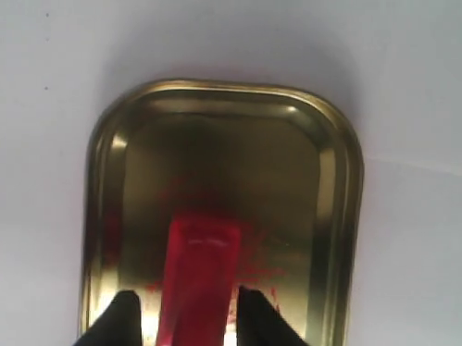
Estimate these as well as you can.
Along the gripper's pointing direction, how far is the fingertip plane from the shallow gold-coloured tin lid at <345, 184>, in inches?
Approx. 1.7 inches.
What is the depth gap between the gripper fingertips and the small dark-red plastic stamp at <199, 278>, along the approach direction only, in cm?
1.0 centimetres forward.
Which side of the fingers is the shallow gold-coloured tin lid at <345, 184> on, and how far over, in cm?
That's 5.2 centimetres to the right.
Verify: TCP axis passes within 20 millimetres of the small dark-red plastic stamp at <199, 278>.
yes
